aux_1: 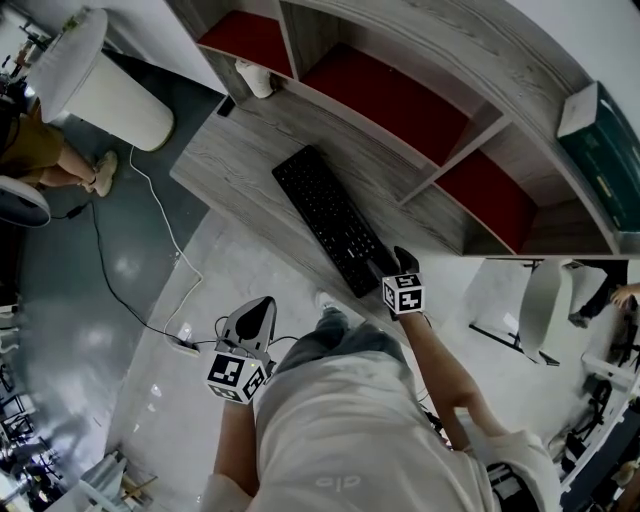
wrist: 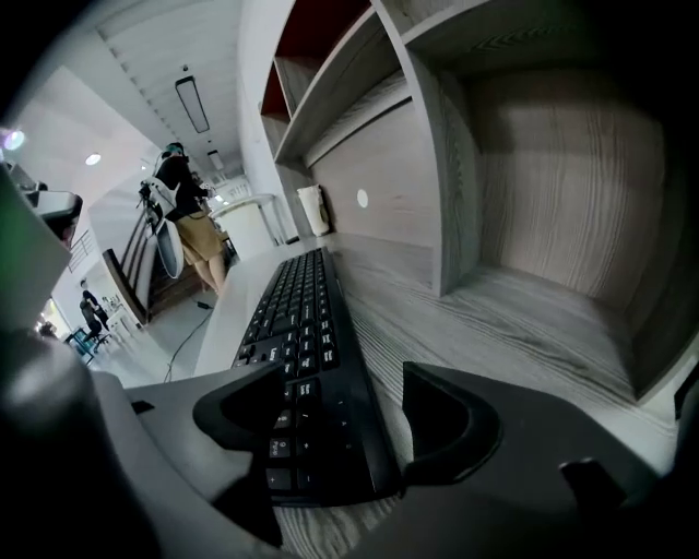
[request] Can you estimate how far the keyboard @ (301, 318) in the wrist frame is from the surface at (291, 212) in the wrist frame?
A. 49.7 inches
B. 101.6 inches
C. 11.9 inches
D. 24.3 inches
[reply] D. 24.3 inches
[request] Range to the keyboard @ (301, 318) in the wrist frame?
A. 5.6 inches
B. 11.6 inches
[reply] A. 5.6 inches
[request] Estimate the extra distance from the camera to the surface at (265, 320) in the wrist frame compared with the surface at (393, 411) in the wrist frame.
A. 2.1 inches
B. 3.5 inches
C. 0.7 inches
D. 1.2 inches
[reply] A. 2.1 inches
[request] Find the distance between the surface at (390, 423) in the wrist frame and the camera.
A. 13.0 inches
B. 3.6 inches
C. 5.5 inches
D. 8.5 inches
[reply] B. 3.6 inches
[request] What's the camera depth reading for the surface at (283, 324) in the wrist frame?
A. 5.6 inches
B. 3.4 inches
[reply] A. 5.6 inches
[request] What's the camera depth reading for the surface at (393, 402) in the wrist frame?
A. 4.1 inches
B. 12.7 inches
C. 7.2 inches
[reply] A. 4.1 inches
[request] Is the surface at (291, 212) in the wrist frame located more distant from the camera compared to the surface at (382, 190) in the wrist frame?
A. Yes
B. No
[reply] A. Yes
